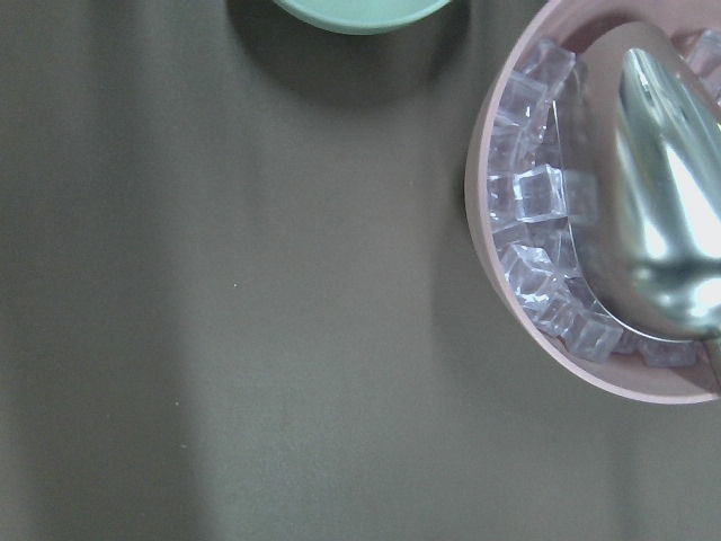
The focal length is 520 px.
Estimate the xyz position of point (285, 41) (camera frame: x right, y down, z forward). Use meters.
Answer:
(-0.042, -0.125, 0.285)

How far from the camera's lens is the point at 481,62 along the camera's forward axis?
302 millimetres

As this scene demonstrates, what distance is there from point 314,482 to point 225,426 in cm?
6.3

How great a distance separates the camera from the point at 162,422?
11.59 inches

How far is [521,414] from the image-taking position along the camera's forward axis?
0.326 metres

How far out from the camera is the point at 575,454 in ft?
1.097

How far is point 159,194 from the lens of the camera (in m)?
0.283

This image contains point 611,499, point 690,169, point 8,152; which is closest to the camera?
point 690,169

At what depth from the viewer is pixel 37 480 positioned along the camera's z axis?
28.7cm

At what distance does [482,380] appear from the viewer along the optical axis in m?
0.320

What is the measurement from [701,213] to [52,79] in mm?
320

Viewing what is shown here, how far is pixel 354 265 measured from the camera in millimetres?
302

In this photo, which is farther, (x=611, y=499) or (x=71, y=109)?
(x=611, y=499)

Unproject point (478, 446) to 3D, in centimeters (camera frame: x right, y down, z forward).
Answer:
(7.2, 11.1, 32.4)

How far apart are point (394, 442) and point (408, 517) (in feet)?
0.163

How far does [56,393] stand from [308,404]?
0.137 metres

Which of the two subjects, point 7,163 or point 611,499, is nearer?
point 7,163

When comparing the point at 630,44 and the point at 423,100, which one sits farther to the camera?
the point at 423,100

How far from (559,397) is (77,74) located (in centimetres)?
33.4

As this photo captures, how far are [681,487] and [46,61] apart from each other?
0.462 meters

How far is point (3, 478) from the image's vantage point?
0.285 m

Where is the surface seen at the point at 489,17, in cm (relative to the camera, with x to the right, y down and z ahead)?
(7.4, -14.5, 30.0)

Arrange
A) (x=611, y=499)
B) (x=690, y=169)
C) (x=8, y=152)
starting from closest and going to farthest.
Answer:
(x=690, y=169) → (x=8, y=152) → (x=611, y=499)
